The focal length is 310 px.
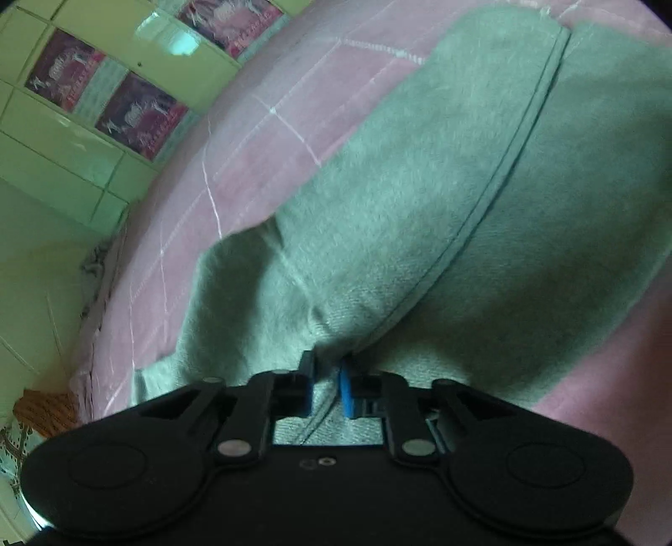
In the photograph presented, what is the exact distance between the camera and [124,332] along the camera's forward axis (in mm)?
553

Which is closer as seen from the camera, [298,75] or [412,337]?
[412,337]

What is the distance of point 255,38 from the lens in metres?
1.31

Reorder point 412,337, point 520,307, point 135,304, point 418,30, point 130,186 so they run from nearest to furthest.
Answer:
point 520,307 → point 412,337 → point 418,30 → point 135,304 → point 130,186

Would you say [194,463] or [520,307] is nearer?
[194,463]

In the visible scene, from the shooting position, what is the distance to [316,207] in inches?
8.33

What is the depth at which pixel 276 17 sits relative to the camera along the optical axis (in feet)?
4.12

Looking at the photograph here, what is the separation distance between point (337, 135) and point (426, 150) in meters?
0.13

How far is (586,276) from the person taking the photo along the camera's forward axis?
9.8 cm

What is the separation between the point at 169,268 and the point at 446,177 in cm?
45.3

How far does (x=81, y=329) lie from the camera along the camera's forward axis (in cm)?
93.4

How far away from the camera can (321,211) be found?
0.21 meters

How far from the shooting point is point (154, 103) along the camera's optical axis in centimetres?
135.2

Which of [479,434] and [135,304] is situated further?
[135,304]

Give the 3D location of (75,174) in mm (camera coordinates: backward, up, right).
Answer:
(-1378, 676, -1572)

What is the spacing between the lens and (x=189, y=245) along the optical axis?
437 millimetres

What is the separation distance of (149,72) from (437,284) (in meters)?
1.89

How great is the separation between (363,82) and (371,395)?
1.042 ft

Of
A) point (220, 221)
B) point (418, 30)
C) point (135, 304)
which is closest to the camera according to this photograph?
point (418, 30)

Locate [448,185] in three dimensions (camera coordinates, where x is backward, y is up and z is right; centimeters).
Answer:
(-15.0, 5.1, 6.3)

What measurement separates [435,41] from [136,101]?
5.823 feet

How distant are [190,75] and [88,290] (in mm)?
1243

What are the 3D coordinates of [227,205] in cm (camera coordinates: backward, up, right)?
(-39.3, 10.4, -13.5)
